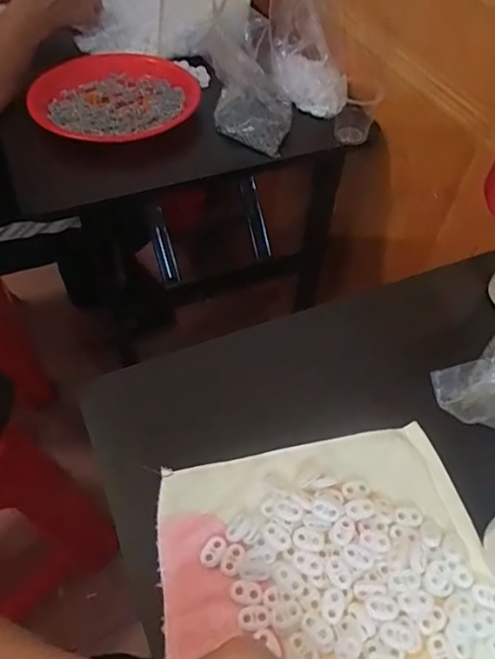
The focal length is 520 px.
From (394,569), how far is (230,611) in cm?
11.8

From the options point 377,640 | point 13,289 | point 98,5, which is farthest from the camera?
point 13,289

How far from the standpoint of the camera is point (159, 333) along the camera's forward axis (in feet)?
4.26

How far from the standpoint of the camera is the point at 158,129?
0.74 meters

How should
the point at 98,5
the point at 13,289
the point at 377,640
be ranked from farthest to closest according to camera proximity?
1. the point at 13,289
2. the point at 98,5
3. the point at 377,640

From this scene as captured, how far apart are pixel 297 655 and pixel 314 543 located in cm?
7.2

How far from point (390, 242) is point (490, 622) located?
1.918 feet

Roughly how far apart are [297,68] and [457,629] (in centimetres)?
76.3

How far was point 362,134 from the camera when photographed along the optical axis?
29.68 inches

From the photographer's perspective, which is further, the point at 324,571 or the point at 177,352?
the point at 177,352

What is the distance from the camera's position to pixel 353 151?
2.537 ft

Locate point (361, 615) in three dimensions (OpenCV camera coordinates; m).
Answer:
(0.077, 0.193, 0.346)

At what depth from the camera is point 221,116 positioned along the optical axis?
76.4 cm

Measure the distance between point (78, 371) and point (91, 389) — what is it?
0.191 feet

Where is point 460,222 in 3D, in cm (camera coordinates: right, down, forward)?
(28.3, -14.1, 69.1)

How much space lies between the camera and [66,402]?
1.33 metres

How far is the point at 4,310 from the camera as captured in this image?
1253 millimetres

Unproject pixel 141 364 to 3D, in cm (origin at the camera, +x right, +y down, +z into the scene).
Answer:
(-27.2, 9.1, 133.5)

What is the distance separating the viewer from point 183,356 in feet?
4.41

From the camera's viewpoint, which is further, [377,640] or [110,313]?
[110,313]

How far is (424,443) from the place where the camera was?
1.434ft

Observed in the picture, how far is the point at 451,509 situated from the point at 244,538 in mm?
164
